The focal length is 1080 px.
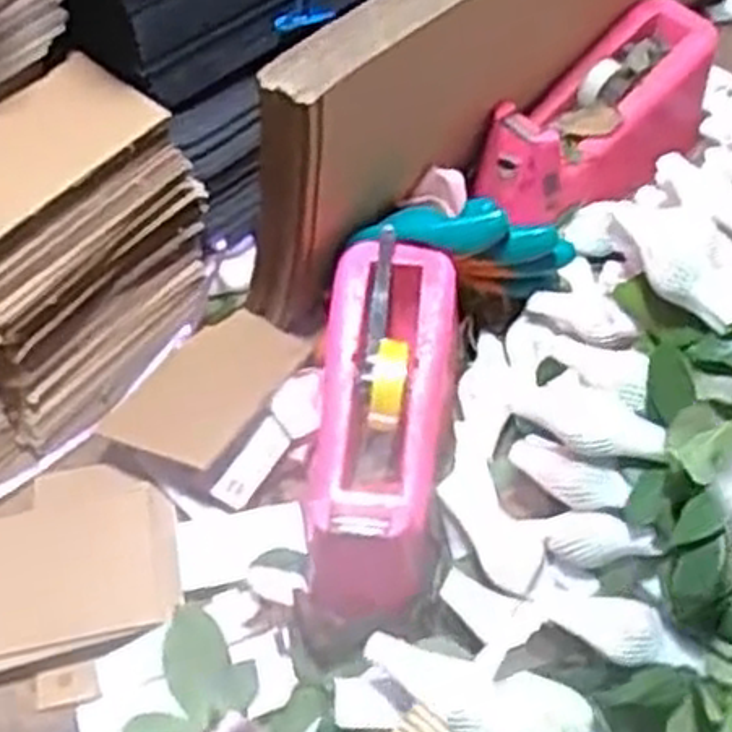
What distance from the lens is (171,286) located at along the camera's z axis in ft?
2.25

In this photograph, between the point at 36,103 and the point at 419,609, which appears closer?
the point at 419,609

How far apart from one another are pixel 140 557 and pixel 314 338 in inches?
6.53

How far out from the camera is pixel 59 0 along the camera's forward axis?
60.5 centimetres

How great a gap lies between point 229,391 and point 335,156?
0.17 m

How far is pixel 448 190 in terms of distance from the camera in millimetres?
657

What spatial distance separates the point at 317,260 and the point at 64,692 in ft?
0.88

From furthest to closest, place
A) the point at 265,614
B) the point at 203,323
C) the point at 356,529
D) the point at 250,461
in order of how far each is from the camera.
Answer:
the point at 203,323 → the point at 250,461 → the point at 265,614 → the point at 356,529

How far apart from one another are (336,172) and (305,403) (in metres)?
0.16

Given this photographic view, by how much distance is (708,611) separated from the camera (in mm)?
532

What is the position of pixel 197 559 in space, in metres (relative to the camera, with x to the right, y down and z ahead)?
(-0.092, 0.106, 0.609)

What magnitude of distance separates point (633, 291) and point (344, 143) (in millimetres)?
178

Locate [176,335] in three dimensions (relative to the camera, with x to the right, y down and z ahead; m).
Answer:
(-0.121, -0.020, 0.699)

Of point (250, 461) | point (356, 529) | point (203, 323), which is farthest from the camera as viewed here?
point (203, 323)

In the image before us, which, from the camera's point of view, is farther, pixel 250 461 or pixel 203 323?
pixel 203 323

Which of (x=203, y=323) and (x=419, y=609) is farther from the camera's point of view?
(x=203, y=323)

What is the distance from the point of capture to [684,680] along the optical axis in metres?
0.52

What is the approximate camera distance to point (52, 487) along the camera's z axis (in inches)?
25.89

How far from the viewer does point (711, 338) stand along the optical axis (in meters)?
0.54

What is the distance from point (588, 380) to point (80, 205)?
0.29 m

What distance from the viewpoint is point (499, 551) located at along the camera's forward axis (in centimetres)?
58.7

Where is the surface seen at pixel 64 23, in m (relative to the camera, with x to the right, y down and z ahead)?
(-0.173, -0.197, 0.619)

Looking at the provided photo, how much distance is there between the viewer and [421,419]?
585mm
